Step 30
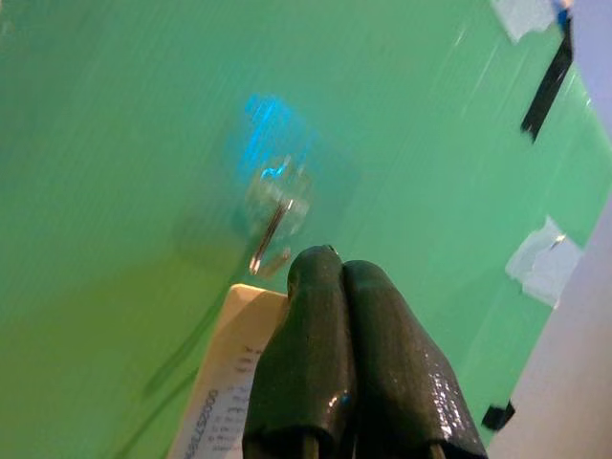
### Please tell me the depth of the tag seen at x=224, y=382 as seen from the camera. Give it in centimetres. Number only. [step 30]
10.4

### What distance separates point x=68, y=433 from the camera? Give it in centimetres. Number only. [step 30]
11.2

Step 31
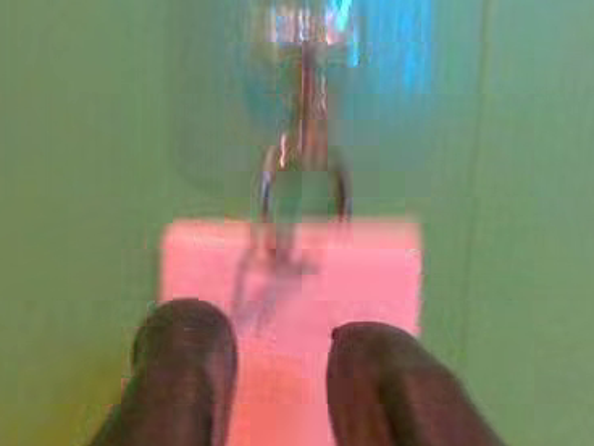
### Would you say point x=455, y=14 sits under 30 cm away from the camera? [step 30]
Yes

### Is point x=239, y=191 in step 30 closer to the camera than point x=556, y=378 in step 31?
Yes

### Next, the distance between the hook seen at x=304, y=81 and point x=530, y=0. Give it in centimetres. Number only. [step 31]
5.1

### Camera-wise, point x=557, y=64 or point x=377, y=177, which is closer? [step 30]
point x=377, y=177

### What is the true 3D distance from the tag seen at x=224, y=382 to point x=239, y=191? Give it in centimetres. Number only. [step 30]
5.6

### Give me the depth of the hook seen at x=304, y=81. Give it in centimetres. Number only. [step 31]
13.8

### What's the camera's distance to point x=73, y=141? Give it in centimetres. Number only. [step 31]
13.1

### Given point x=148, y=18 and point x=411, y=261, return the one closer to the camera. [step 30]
point x=148, y=18

